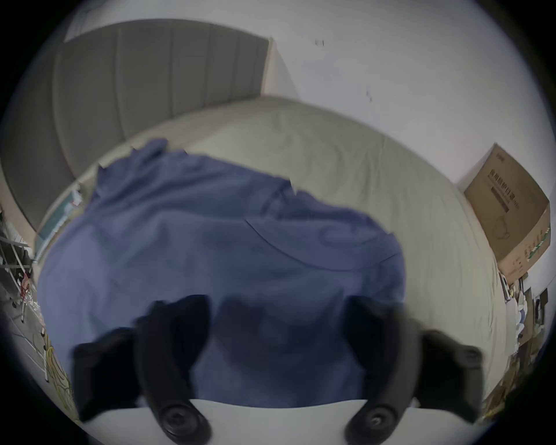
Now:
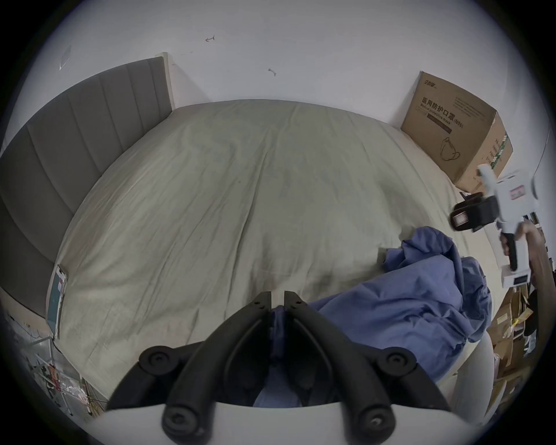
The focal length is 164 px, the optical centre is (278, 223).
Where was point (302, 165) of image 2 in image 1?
[405, 199]
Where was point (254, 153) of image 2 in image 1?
[362, 166]
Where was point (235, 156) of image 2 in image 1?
[343, 160]
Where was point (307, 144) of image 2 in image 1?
[404, 180]
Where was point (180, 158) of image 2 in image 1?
[279, 136]
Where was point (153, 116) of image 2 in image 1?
[242, 90]
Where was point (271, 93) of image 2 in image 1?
[361, 116]
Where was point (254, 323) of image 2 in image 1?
on the gripper
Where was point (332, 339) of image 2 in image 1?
on the gripper
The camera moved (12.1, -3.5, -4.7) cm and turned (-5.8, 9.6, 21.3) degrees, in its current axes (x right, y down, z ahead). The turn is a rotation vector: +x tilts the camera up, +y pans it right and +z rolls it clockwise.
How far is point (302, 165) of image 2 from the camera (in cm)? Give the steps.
In image 1: (405, 199)
Lens distortion: too large to triangulate
Estimated depth ≈ 34.7 cm
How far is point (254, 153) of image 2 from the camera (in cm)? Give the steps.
In image 1: (362, 166)
Lens distortion: too large to triangulate
Estimated depth ≈ 36.5 cm
